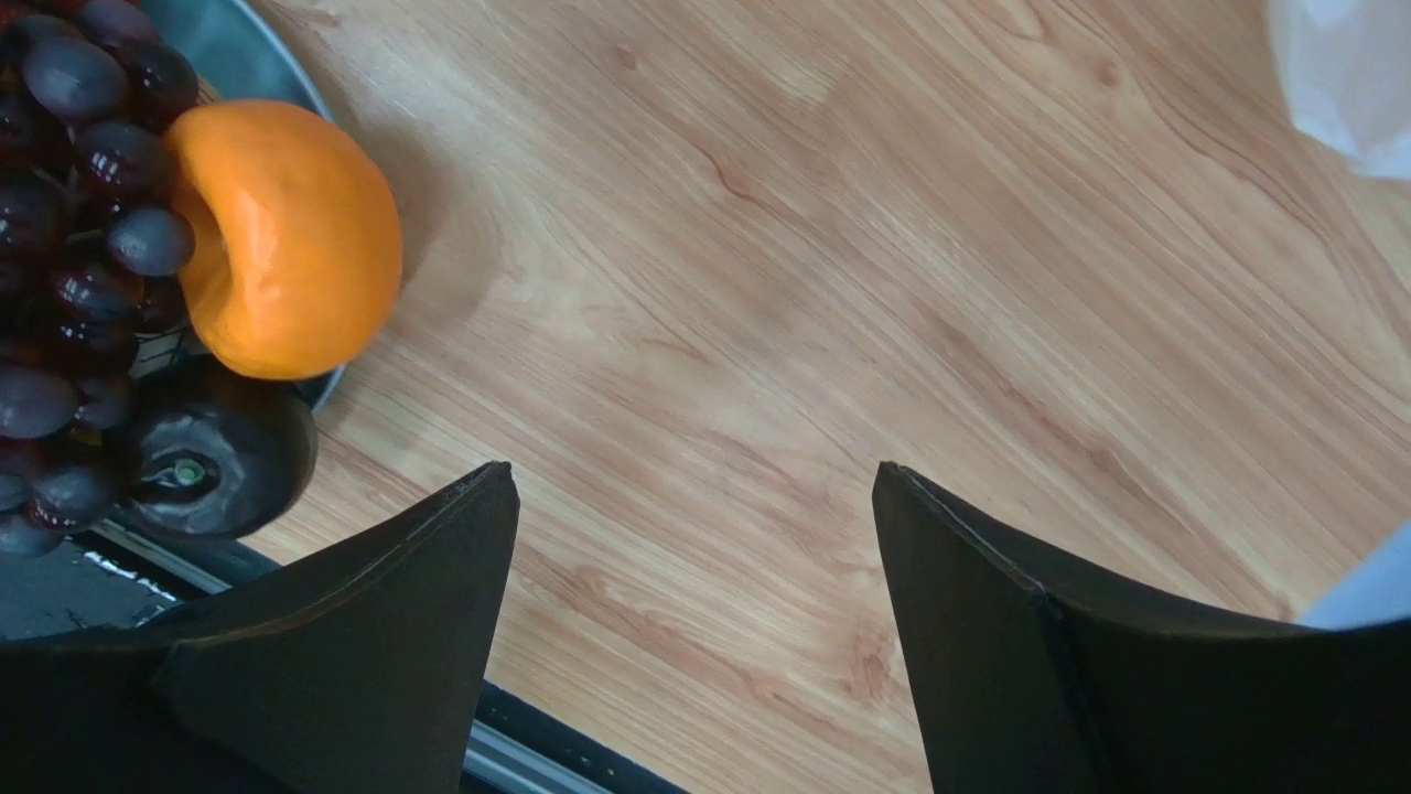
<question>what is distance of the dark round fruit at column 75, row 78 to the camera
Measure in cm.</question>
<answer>Depth: 17.7cm.</answer>
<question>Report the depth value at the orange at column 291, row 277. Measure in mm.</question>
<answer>I'd say 202mm.</answer>
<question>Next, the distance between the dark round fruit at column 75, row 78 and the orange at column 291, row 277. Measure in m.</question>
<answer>It comes to 0.066m.</answer>
